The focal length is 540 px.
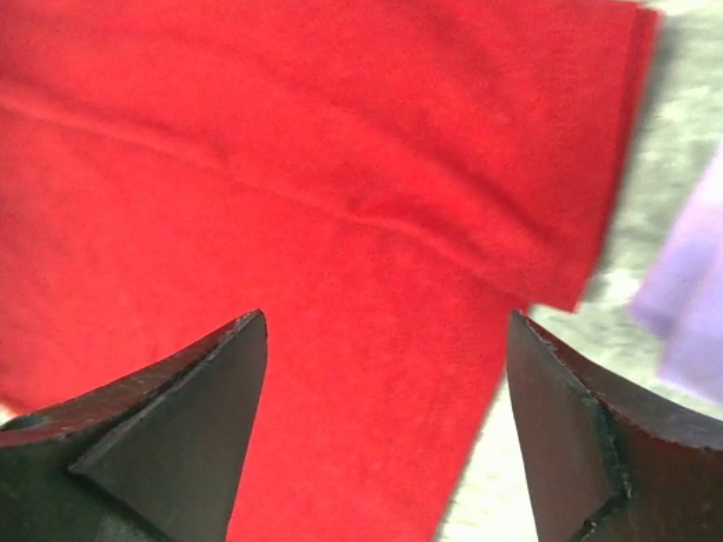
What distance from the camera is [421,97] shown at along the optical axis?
0.684 feet

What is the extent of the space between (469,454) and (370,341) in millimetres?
70

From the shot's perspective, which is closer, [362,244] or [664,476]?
[664,476]

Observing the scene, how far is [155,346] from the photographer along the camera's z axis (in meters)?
0.348

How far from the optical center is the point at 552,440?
0.098m

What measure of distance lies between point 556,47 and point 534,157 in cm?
3.8

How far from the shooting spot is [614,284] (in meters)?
0.196

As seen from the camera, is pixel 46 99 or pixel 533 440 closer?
pixel 533 440

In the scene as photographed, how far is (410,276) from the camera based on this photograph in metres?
0.239

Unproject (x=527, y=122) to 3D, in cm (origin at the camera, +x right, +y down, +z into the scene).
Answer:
(5.9, -5.3, 18.9)

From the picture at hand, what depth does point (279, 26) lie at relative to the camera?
0.233m

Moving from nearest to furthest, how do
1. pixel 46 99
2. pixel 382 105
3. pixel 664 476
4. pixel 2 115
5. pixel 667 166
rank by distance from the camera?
pixel 664 476 → pixel 667 166 → pixel 382 105 → pixel 46 99 → pixel 2 115

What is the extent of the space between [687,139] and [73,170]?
0.329 m

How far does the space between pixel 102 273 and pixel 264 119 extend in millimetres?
173

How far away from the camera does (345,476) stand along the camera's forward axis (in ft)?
0.966

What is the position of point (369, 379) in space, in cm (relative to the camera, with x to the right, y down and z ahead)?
(0.4, 5.3, 26.7)

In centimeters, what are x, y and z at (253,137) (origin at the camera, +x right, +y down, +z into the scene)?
(-5.0, -6.3, 25.6)

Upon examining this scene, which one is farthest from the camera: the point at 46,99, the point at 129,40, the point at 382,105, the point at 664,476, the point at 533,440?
the point at 46,99

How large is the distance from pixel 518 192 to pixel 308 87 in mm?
102

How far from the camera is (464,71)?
0.643 ft

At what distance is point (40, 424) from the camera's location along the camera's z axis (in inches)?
3.09

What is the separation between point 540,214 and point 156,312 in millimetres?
241
